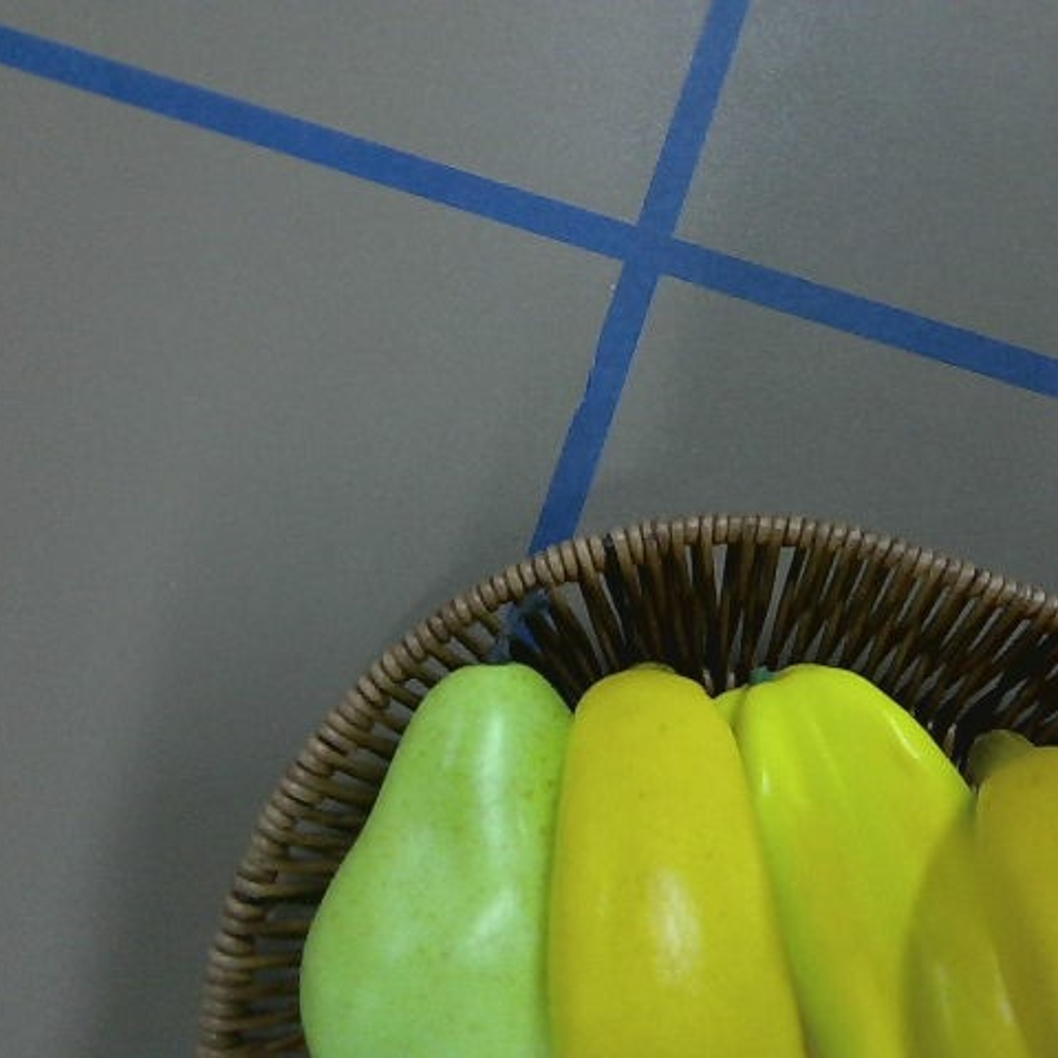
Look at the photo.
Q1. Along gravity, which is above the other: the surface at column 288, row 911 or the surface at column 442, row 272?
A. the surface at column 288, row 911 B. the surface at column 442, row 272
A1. A

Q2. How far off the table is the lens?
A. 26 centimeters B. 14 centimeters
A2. A

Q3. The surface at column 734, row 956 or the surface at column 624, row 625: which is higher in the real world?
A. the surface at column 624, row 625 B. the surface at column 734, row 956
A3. B

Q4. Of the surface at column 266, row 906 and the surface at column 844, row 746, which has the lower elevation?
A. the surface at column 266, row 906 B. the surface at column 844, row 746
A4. A

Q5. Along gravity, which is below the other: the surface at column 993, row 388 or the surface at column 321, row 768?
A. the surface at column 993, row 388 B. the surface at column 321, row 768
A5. A

